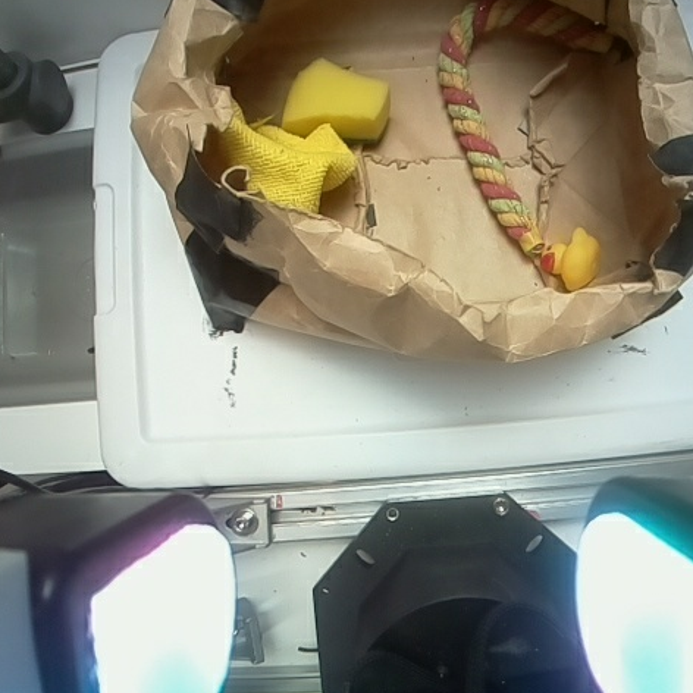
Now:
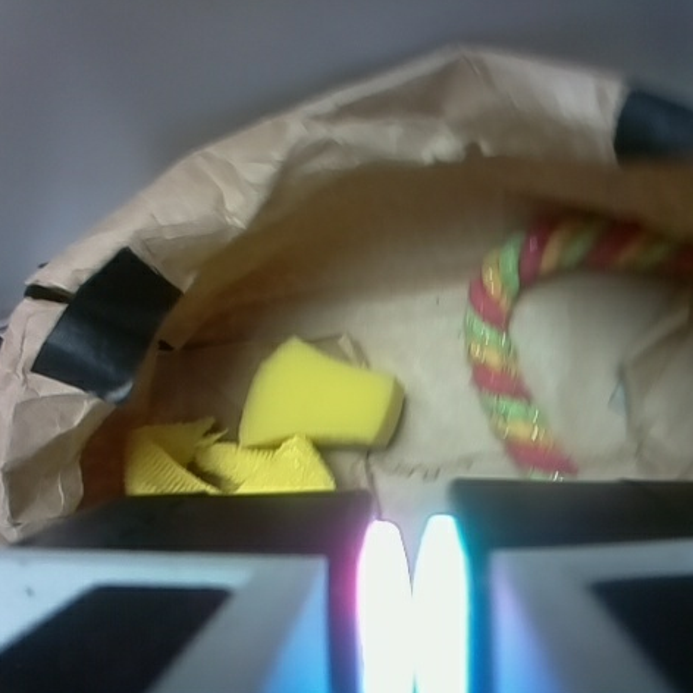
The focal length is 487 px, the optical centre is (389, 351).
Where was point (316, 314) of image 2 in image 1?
[329, 58]
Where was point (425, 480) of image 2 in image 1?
[398, 169]
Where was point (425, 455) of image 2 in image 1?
[399, 153]
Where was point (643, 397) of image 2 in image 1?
[538, 126]
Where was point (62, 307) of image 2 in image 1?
out of view
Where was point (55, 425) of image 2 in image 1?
[213, 29]
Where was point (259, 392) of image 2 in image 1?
[296, 89]
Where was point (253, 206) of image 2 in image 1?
out of view
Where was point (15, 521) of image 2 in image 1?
[187, 77]
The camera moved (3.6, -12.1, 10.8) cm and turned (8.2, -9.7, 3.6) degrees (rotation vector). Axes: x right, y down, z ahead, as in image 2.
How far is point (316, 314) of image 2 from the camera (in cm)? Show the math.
In image 1: (329, 58)
Lens distortion: too large to triangulate
Depth by eye: about 21.2 cm
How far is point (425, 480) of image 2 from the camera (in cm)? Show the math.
In image 1: (398, 169)
Lens distortion: small
With the camera's turn undone = (398, 169) rotated by (-8.2, 9.7, -3.6) degrees = (470, 240)
Shift in y = 240 - 480 = -240 px
Pixels from centre = 240 - 351 = -111 px
Depth = (focal length * move down - pixels from centre * move ahead) / shift = (487 * (-12.1) - (-111) * 10.8) / (-240) = (-5892.7 - (-1198.8)) / (-240) = -4693.9 / (-240) = 19.6 cm
